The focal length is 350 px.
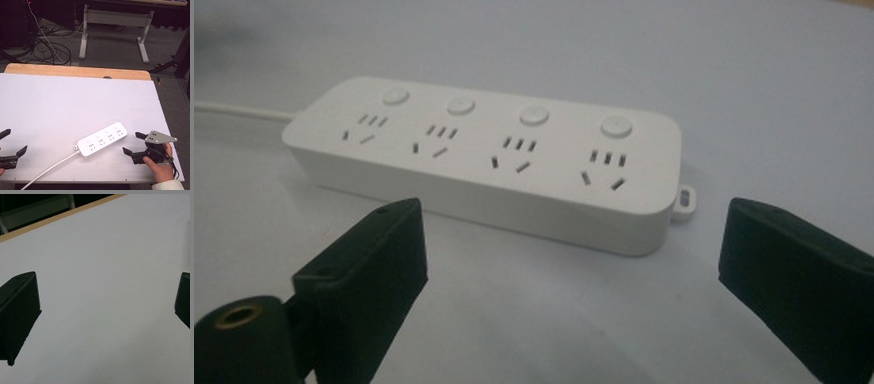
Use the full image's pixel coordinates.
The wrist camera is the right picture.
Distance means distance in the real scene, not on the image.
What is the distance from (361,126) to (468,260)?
9.1cm

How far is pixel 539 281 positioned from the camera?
15.3cm

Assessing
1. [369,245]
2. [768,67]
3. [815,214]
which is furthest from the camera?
[768,67]

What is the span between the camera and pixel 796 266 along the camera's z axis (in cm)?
7.1

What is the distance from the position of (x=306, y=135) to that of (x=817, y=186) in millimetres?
265

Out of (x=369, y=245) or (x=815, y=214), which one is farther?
(x=815, y=214)

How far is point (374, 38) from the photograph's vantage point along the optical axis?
322mm

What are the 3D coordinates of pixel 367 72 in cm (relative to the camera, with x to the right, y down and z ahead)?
(-13.4, -9.7, 28.2)

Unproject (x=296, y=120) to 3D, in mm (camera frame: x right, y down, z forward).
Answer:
(-130, -39, 190)

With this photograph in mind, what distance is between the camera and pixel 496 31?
0.316 m

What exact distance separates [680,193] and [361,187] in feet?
0.545

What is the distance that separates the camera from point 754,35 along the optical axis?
0.282 m

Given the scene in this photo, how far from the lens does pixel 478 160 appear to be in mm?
158

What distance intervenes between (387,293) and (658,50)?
0.277 m

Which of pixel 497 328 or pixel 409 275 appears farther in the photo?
pixel 497 328

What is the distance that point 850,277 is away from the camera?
0.202 ft

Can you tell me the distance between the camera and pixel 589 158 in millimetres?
154
